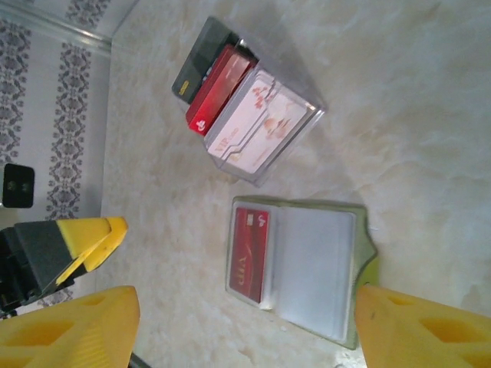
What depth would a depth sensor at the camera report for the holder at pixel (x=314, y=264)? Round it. 24 cm
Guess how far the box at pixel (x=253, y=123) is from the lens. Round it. 27 cm
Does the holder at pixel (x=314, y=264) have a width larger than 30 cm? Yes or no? no
